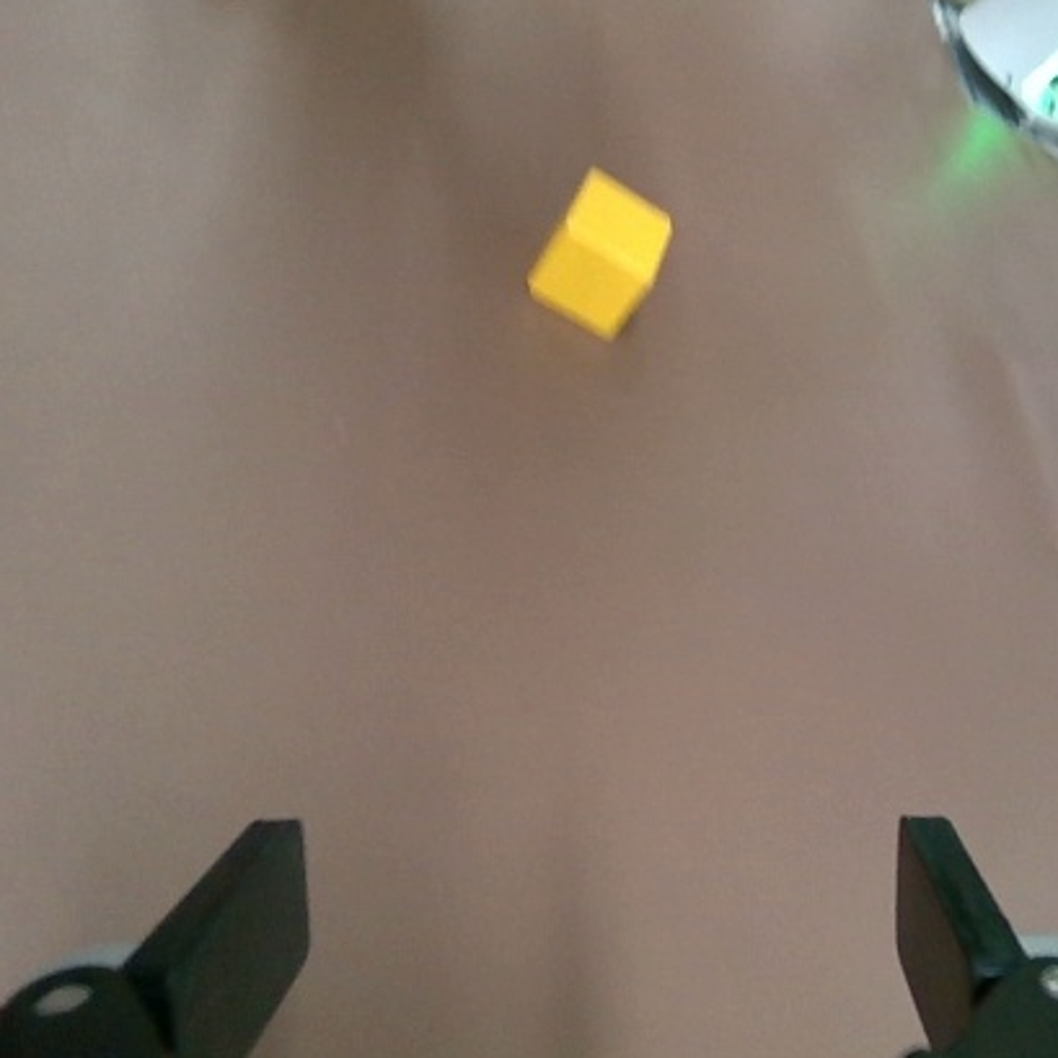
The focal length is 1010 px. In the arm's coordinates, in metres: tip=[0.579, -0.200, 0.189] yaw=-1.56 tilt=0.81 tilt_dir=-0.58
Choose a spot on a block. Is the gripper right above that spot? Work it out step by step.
Block: at (593, 278)
Going straight down, the gripper lands at: (324, 957)
Gap right in the image ≈ 0.077 m
Gap up in the image ≈ 0.298 m
Image right, in the arm's axes = (cos(yaw), sin(yaw)) = (cos(-1.56), sin(-1.56)) = (0.011, -1.000)
Image up, in the arm's axes = (-sin(yaw), cos(yaw)) = (1.000, 0.011)
Move = gap right × image right + gap up × image up = 0.077 × (0.011, -1.000) + 0.298 × (1.000, 0.011) = (0.299, -0.074) m
Target = tip + move = (0.579, -0.200) + (0.299, -0.074) = (0.878, -0.274) m
Distance to move = √(0.299² + (-0.074)²) = 0.308 m
Lined up (within 0.02 m)? 0.308 ≥ 0.02, so no
